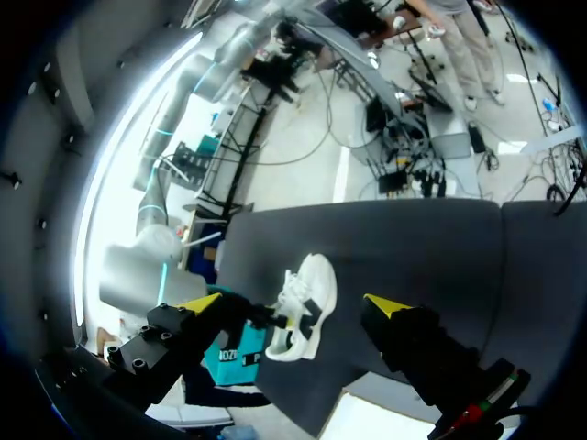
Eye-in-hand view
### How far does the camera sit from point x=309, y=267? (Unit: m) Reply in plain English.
About 0.46 metres.

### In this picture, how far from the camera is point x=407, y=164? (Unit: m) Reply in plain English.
Roughly 1.00 metres from the viewpoint.

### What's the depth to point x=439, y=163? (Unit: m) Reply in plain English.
Depth: 0.83 metres.

